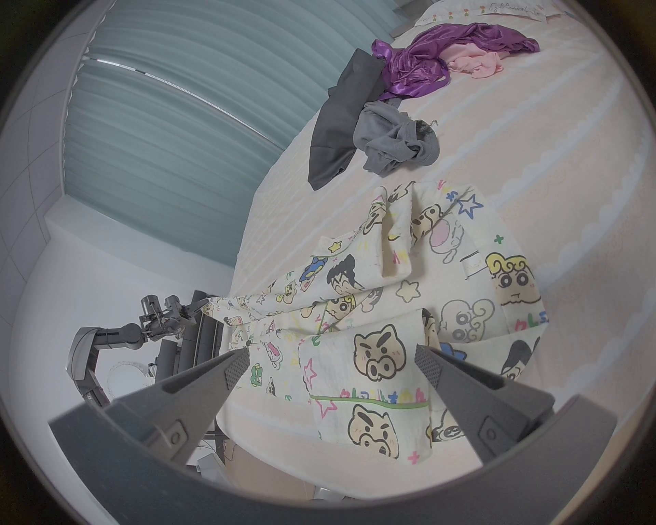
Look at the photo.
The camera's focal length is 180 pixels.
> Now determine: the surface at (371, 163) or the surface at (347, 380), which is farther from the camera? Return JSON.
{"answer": "surface at (371, 163)"}
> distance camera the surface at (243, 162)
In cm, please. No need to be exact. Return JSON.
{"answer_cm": 131}
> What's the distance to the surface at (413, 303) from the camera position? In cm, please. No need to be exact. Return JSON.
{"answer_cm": 15}
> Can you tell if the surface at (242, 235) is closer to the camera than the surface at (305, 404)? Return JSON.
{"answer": false}
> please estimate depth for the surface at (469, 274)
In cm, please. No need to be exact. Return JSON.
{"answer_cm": 12}
